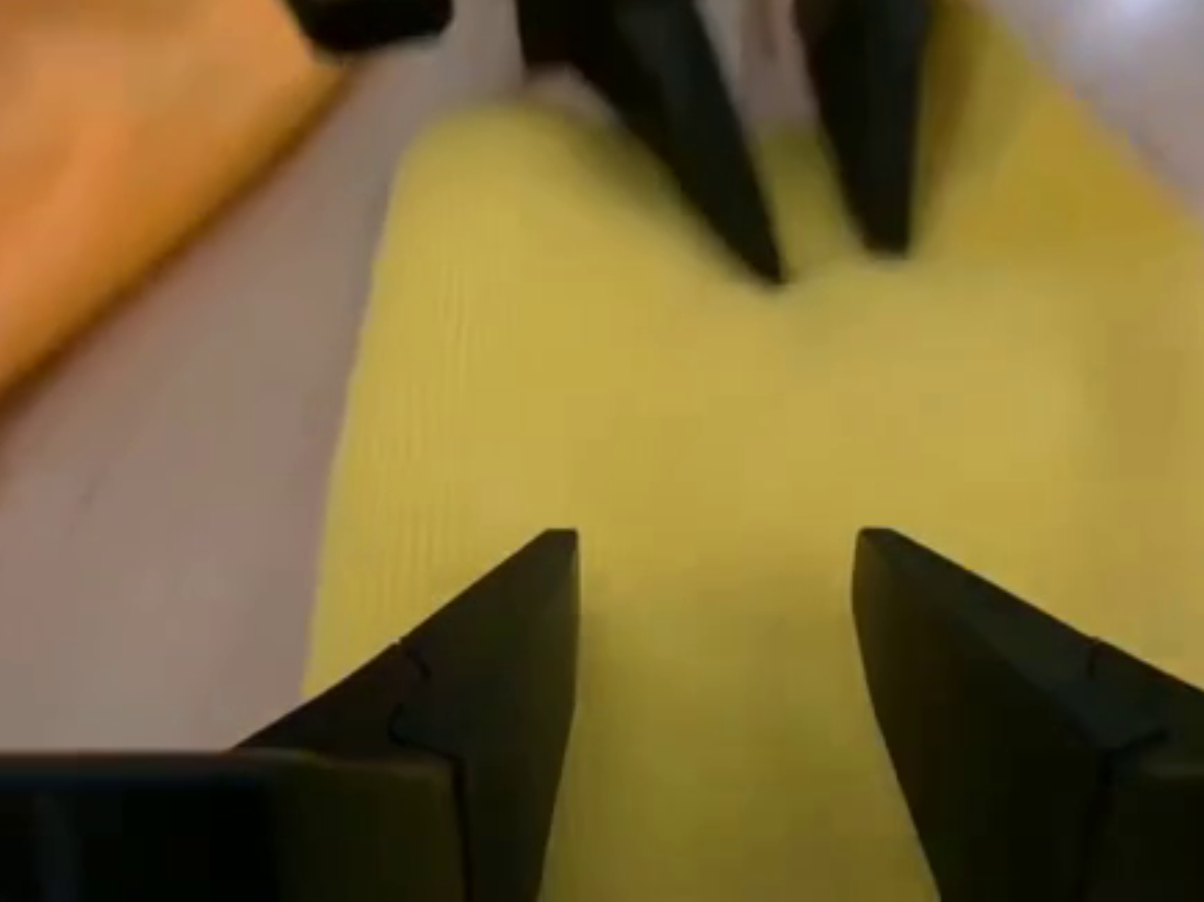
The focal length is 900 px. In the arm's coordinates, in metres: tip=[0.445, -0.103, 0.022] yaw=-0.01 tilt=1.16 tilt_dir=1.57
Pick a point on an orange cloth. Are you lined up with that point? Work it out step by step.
Orange cloth: pixel (48, 73)
Going straight down, the gripper lands at: (731, 646)
Error right in the picture ≈ -0.156 m
Error up in the picture ≈ 0.144 m
Picture right, in the arm's axes = (cos(yaw), sin(yaw)) = (cos(-0.01), sin(-0.01)) = (1.000, -0.010)
Picture up, in the arm's axes = (-sin(yaw), cos(yaw)) = (0.010, 1.000)
Move = error right * picture right + error up * picture up = -0.156 * (1.000, -0.010) + 0.144 * (0.010, 1.000) = (-0.155, 0.146) m
Goal = tip + move = (0.445, -0.103) + (-0.155, 0.146) = (0.290, 0.043) m
Distance to move = sqrt((-0.155)^2 + 0.146^2) = 0.213 m
Lined up (within 0.02 m)? 0.213 >= 0.02, so no
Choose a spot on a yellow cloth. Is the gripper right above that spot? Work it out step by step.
Yellow cloth: pixel (1044, 394)
Going straight down, the gripper lands at: (731, 646)
Error right in the picture ≈ 0.054 m
Error up in the picture ≈ 0.043 m
Picture right, in the arm's axes = (cos(yaw), sin(yaw)) = (cos(-0.01), sin(-0.01)) = (1.000, -0.010)
Picture up, in the arm's axes = (-sin(yaw), cos(yaw)) = (0.010, 1.000)
Move = error right * picture right + error up * picture up = 0.054 * (1.000, -0.010) + 0.043 * (0.010, 1.000) = (0.054, 0.042) m
Goal = tip + move = (0.445, -0.103) + (0.054, 0.042) = (0.499, -0.061) m
Distance to move = sqrt(0.054^2 + 0.042^2) = 0.068 m
Lined up (within 0.02 m)? 0.068 >= 0.02, so no
